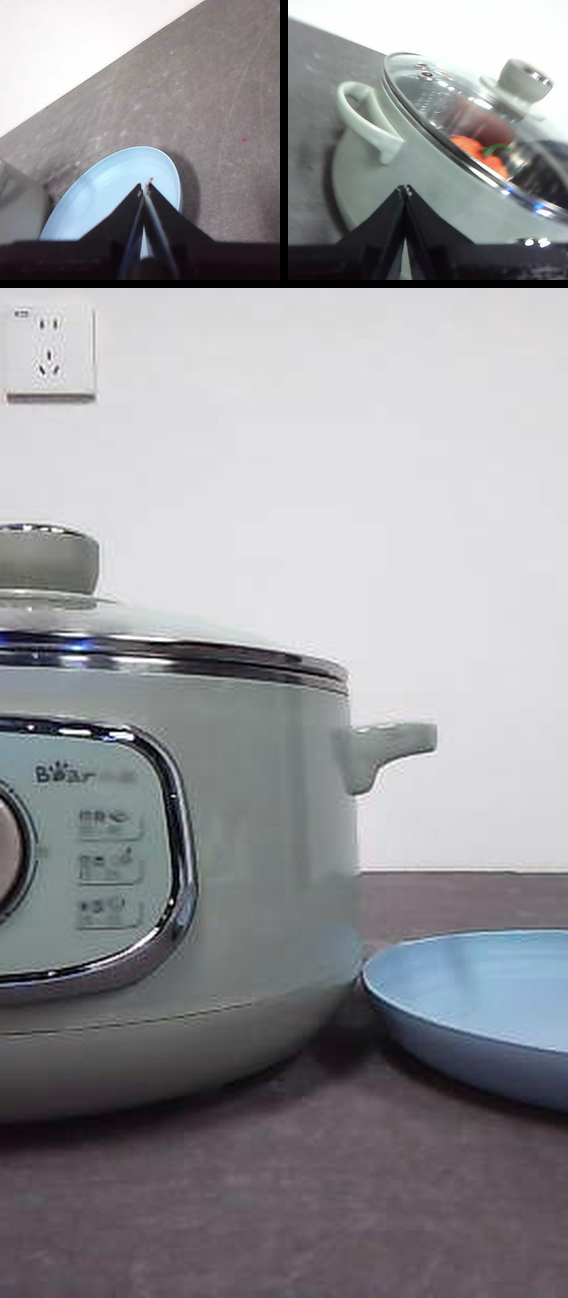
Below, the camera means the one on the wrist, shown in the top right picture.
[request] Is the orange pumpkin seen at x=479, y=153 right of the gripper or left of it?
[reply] right
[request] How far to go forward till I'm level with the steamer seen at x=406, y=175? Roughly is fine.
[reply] approx. 2 inches
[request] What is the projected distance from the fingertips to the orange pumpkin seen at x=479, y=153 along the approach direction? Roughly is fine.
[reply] approx. 6 inches
